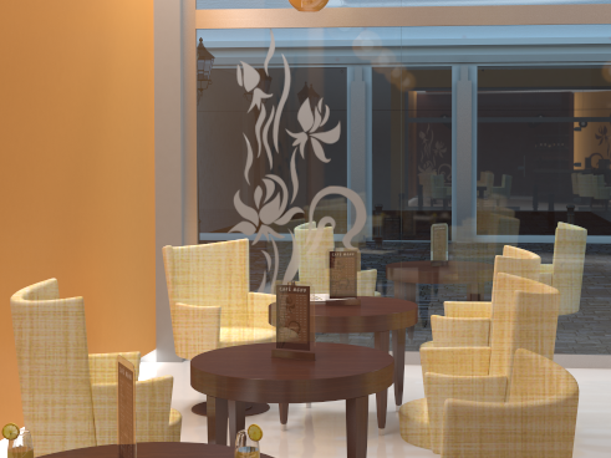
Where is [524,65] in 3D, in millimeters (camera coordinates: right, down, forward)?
(1591, -1188, 7911)

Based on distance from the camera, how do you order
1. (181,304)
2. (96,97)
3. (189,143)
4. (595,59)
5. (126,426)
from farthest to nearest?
(189,143) > (595,59) > (96,97) > (181,304) > (126,426)

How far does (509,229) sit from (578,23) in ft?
5.16

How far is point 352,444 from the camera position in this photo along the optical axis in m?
4.45

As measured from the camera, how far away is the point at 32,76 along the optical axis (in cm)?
608

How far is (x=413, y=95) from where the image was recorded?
8.06 m

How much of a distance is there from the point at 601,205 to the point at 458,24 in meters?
1.68

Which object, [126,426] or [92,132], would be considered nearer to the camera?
[126,426]

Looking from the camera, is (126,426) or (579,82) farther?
(579,82)

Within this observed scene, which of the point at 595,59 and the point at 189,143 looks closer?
the point at 595,59

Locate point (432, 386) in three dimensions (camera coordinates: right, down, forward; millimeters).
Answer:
(509, 629, 4414)

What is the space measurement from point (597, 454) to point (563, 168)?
2.78m

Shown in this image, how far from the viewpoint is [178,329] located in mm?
6619

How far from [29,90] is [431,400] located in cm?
294

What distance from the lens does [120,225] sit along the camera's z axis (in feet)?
24.8

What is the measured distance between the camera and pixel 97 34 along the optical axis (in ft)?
23.2

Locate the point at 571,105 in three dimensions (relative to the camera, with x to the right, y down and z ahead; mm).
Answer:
(1928, -896, 7874)

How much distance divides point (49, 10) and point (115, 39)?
44.3 inches

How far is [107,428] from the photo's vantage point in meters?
4.32

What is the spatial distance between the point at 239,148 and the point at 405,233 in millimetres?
1391

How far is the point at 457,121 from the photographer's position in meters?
8.02

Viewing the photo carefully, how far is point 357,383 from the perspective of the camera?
14.5ft

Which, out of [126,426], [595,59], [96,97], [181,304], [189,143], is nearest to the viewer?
[126,426]
